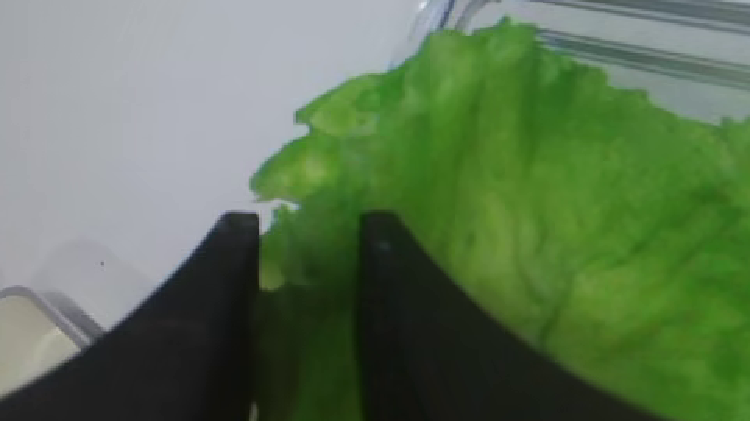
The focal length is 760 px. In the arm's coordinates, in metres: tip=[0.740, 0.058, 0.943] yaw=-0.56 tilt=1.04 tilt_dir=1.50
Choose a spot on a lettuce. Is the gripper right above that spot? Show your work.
Lettuce: pixel (555, 231)
Where the gripper would land: (307, 268)
Gap right in the picture ≈ 0.025 m
Gap up in the picture ≈ 0.015 m
Picture right, in the arm's axes = (cos(yaw), sin(yaw)) = (cos(-0.56), sin(-0.56)) = (0.847, -0.531)
Picture up, in the arm's axes = (-sin(yaw), cos(yaw)) = (0.531, 0.847)
Move = gap right · picture right + gap up · picture up = 0.025 · (0.847, -0.531) + 0.015 · (0.531, 0.847) = (0.029, -0.001) m
Goal = tip + move = (0.740, 0.058) + (0.029, -0.001) = (0.769, 0.057) m
Length of the move = √(0.029² + (-0.001)²) = 0.029 m
Lined up (within 0.02 m)? 0.029 ≥ 0.02, so no
